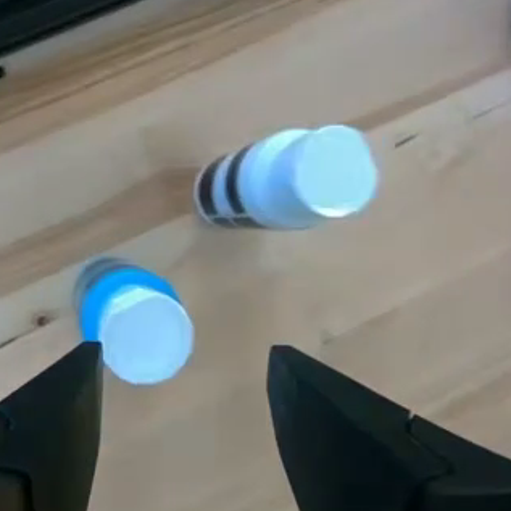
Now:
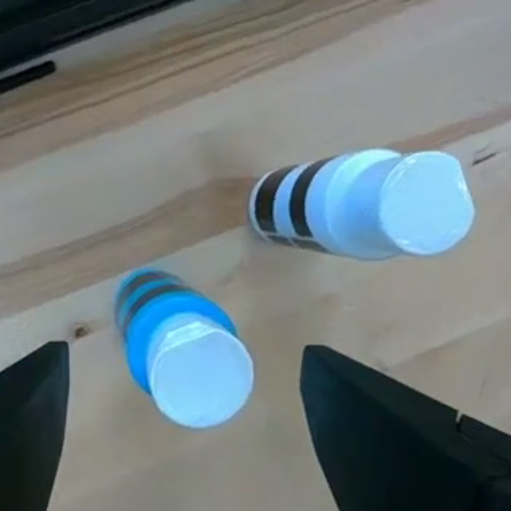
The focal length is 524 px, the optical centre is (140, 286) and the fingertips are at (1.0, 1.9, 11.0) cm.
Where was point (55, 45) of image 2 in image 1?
[2, 51]
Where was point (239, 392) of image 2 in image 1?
[179, 354]
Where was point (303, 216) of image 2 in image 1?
[237, 195]
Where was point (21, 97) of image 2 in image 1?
out of view
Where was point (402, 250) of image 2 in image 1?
[319, 216]
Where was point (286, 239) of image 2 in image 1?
[226, 219]
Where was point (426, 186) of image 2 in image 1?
[333, 154]
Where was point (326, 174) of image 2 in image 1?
[252, 155]
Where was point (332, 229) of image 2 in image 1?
[261, 204]
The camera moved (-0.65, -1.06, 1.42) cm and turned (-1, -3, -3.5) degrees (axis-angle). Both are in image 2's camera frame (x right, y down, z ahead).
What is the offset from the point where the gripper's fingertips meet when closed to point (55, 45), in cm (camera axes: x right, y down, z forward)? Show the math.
In image 1: (2, 51)
Lens distortion: small
With the camera's turn undone = (2, 51) rotated by (1, 3, 3.5) degrees = (45, 36)
Disparity in x = 45 - 55 = -10 px
Pixels from centre = 45 - 140 = -95 px
Depth = (focal length × move right - pixels from centre × move ahead) / disparity = (524 × (-0.65) - (-95) × 1.42) / (-10) = (-340.6 - (-134.9)) / (-10) = -205.7 / (-10) = 20.6 cm
Right of the camera = (x - centre x) × depth / focal length = (55 - 140) × 20.6 / 524 = -3.3 cm
Down from the camera = (y - centre y) × depth / focal length = (45 - 286) × 20.6 / 524 = -9.5 cm
Offset = (right, down, depth) - fingertips = (-3.3, -9.5, 20.6) - (1.0, 1.9, 11.0) = (-4.3, -11.4, 9.6) cm
Is that point where the fingertips would close? no
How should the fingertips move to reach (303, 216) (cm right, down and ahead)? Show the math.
In image 1: (237, 195)
Lens distortion: small
With the camera's turn undone = (237, 195) rotated by (1, 3, 3.5) degrees = (272, 191)
Disparity in x = 272 - 303 = -31 px
Pixels from centre = 272 - 140 = 132 px
Depth = (focal length × move right - pixels from centre × move ahead) / disparity = (524 × (-0.65) - 132 × 1.42) / (-31) = (-340.6 - 187.44) / (-31) = -528.04 / (-31) = 17.0 cm
Right of the camera = (x - centre x) × depth / focal length = (303 - 140) × 17.0 / 524 = 5.3 cm
Down from the camera = (y - centre y) × depth / focal length = (216 - 286) × 17.0 / 524 = -2.3 cm
Offset = (right, down, depth) - fingertips = (5.3, -2.3, 17.0) - (1.0, 1.9, 11.0) = (4.3, -4.2, 6.0) cm
Is that point where the fingertips would close? no
